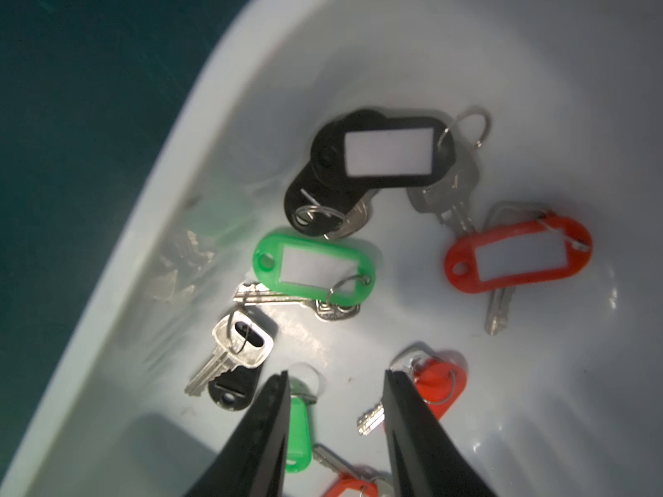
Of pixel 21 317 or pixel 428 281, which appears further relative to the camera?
pixel 21 317

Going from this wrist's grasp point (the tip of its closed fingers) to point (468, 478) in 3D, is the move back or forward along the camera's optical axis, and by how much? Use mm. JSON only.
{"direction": "back", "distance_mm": 37}

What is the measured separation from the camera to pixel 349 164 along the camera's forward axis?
0.095 metres

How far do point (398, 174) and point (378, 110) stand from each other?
2.3 centimetres

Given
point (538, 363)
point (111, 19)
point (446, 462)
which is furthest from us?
point (538, 363)

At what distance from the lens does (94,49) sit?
10.0 centimetres

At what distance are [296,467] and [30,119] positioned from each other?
17.9cm

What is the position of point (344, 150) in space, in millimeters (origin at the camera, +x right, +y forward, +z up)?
(4, 94, 31)

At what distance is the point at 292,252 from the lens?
10.8cm

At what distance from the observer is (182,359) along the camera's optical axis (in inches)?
5.14

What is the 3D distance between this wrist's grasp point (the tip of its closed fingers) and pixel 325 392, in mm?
40

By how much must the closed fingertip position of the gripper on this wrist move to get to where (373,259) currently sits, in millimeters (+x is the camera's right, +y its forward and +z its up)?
(17, 16, 45)

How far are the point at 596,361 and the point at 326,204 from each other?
12.3 cm

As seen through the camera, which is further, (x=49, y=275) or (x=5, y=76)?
(x=49, y=275)

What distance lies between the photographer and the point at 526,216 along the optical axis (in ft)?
0.336

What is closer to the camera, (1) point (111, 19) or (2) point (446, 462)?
(2) point (446, 462)

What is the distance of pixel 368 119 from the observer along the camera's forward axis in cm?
9.2

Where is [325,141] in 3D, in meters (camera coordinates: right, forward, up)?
(-0.002, 0.094, 0.034)

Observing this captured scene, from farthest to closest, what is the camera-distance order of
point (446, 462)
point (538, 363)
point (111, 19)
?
point (538, 363)
point (111, 19)
point (446, 462)

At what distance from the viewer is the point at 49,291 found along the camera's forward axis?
13.0 centimetres

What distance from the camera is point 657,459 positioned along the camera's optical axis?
0.090 meters

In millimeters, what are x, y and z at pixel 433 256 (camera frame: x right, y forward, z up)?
(40, 111, -3)

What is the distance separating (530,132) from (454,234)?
1.61 inches

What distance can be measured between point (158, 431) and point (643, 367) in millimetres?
204

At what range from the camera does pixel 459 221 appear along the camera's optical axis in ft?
0.344

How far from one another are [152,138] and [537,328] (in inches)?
6.74

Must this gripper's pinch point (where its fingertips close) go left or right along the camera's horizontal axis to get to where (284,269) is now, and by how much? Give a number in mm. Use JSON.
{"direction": "left", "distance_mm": 18}
